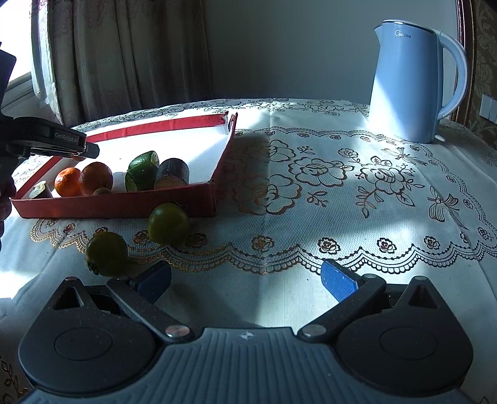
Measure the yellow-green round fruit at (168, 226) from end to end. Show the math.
True span ≈ 3.2 cm
Edge pixels: (168, 203), (168, 244)
Span in the image = 244 - 203 = 41 px
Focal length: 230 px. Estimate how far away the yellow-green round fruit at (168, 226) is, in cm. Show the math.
Distance from the camera = focal length × true span / span in the image = 230 × 3.2 / 41 = 18.0 cm
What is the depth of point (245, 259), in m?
0.170
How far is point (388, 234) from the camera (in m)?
0.177
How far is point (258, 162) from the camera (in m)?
0.284
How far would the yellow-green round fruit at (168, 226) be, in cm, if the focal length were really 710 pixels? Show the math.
Distance from the camera = focal length × true span / span in the image = 710 × 3.2 / 41 = 55.4 cm
